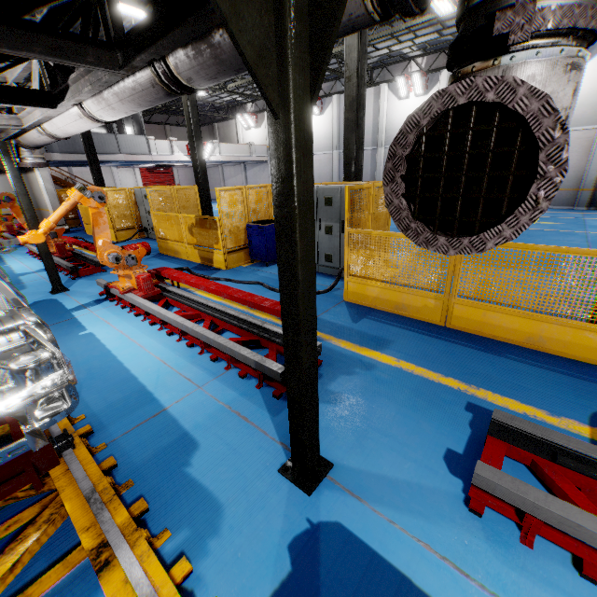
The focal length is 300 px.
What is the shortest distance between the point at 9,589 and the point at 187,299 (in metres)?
4.44

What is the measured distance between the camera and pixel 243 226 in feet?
29.1

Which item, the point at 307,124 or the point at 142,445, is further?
the point at 142,445

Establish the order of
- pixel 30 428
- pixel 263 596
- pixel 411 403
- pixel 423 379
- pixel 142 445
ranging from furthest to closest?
pixel 423 379 > pixel 411 403 > pixel 142 445 > pixel 30 428 > pixel 263 596

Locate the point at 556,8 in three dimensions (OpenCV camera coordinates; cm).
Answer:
(89, -100, 103)

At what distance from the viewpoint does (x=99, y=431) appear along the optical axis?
3.26 meters

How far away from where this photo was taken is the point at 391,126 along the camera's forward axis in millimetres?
21469

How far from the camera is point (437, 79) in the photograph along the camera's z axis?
18.9 metres

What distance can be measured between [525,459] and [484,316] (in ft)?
8.22

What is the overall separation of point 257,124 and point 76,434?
3228 cm

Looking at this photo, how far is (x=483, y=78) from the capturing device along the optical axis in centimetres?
95

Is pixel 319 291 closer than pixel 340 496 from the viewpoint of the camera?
No

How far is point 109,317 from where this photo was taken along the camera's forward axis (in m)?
5.99

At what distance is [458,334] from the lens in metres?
4.82

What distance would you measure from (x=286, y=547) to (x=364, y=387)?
6.35ft

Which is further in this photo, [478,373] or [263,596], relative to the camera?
[478,373]

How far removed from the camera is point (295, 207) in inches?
68.2

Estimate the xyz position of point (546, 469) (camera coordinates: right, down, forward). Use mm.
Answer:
(2039, 1409, 2457)

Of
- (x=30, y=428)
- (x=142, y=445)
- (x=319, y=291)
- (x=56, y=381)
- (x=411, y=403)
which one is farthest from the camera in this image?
(x=319, y=291)

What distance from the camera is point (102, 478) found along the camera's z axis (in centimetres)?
249

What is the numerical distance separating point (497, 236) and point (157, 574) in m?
2.65

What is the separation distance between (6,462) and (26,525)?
0.60 metres

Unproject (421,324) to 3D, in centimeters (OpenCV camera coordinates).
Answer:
(213, 45, 519)
